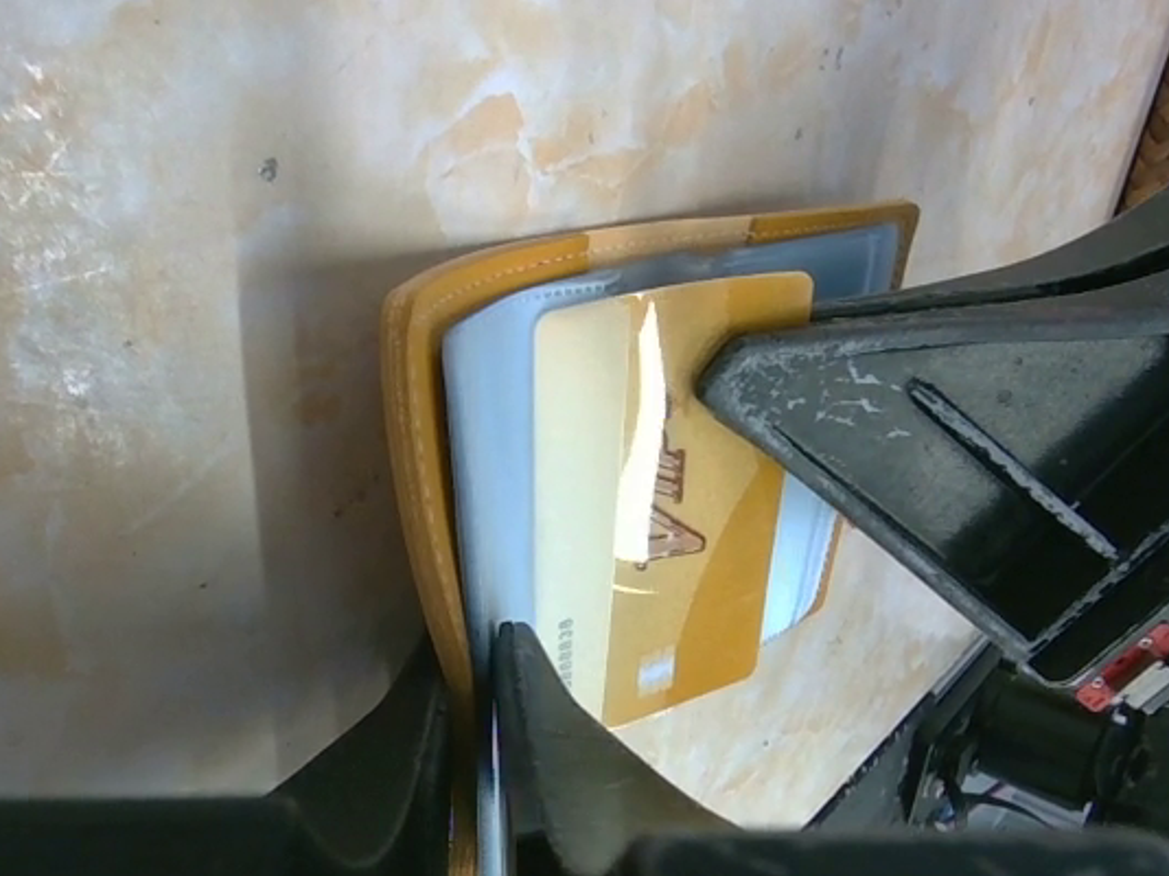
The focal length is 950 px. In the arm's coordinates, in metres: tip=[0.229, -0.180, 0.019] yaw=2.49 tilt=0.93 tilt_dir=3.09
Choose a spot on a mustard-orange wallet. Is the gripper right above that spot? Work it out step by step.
Mustard-orange wallet: at (482, 277)
Going straight down, the gripper lands at: (442, 627)
Gap right in the picture ≈ 0.000 m
Gap up in the picture ≈ 0.056 m
Picture right, in the arm's axes = (cos(yaw), sin(yaw)) = (cos(2.49), sin(2.49)) = (-0.795, 0.606)
Picture up, in the arm's axes = (-sin(yaw), cos(yaw)) = (-0.606, -0.795)
Move = gap right · picture right + gap up · picture up = 0.000 · (-0.795, 0.606) + 0.056 · (-0.606, -0.795) = (-0.034, -0.045) m
New position = tip + move = (0.229, -0.180) + (-0.034, -0.045) = (0.195, -0.225) m
Length of the move = √((-0.034)² + (-0.045)²) = 0.056 m
Lined up (within 0.02 m)? 0.056 ≥ 0.02, so no
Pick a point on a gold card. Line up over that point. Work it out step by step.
Gold card: at (655, 489)
Going straight down, the gripper lands at: (442, 627)
Gap right in the picture ≈ 0.036 m
Gap up in the picture ≈ 0.017 m
Picture right, in the arm's axes = (cos(yaw), sin(yaw)) = (cos(2.49), sin(2.49)) = (-0.795, 0.606)
Picture up, in the arm's axes = (-sin(yaw), cos(yaw)) = (-0.606, -0.795)
Move = gap right · picture right + gap up · picture up = 0.036 · (-0.795, 0.606) + 0.017 · (-0.606, -0.795) = (-0.039, 0.008) m
New position = tip + move = (0.229, -0.180) + (-0.039, 0.008) = (0.190, -0.172) m
Length of the move = √((-0.039)² + 0.008²) = 0.040 m
Lined up before the move (within 0.02 m)? 0.040 ≥ 0.02, so no
